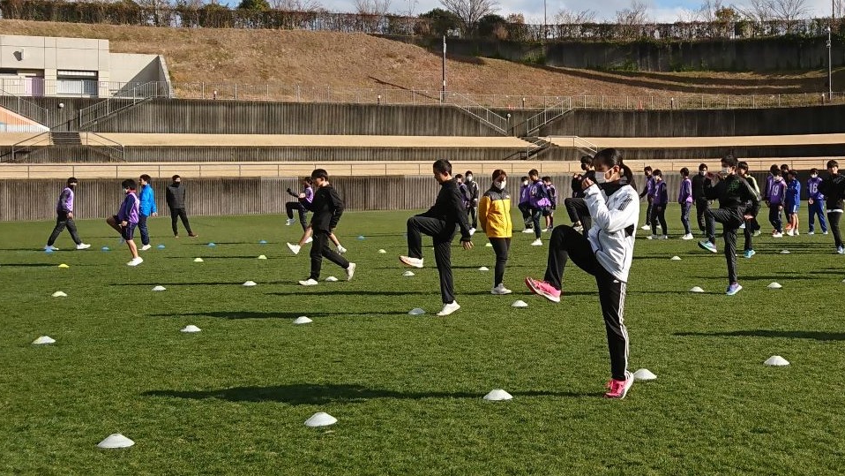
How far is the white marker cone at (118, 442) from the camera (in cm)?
678.9
